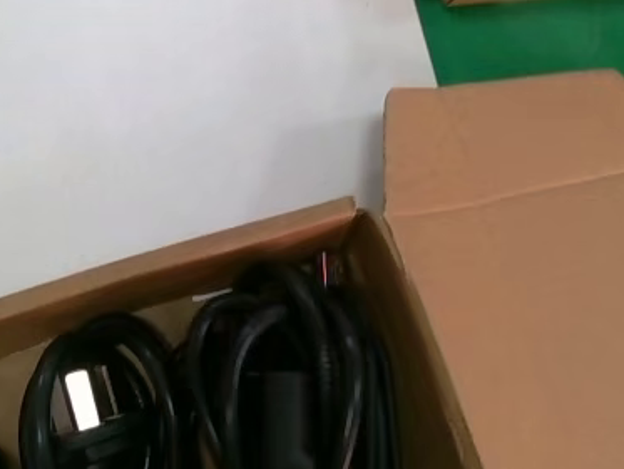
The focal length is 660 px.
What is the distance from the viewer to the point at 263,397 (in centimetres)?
18.7

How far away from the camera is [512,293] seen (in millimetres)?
251

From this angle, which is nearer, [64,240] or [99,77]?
[64,240]

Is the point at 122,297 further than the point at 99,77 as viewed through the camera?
No

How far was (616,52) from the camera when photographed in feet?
1.094

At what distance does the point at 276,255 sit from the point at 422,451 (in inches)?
3.22

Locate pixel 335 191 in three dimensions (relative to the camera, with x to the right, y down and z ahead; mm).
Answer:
(9, -17, 274)

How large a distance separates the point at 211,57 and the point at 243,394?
0.501 ft

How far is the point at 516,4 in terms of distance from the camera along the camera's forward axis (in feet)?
1.075

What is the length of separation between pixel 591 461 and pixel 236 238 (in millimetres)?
153

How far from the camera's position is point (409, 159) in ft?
0.826

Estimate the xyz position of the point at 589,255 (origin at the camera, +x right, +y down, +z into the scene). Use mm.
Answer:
(111, 9, 271)

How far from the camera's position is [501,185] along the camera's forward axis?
0.265 m

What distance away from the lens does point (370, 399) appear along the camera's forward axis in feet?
0.656

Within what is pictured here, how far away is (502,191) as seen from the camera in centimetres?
26.5

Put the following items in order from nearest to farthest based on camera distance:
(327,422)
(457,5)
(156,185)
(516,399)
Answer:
(327,422)
(516,399)
(156,185)
(457,5)

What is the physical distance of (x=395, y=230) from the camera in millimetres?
241

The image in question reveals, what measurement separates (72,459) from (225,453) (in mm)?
54

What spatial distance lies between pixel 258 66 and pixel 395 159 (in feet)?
0.253

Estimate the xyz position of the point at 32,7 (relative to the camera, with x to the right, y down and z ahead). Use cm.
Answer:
(-11.6, -9.4, 27.0)

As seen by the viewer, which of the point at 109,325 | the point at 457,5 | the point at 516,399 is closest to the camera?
the point at 109,325

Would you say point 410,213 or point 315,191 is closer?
point 410,213

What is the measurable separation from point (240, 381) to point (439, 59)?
0.615 feet
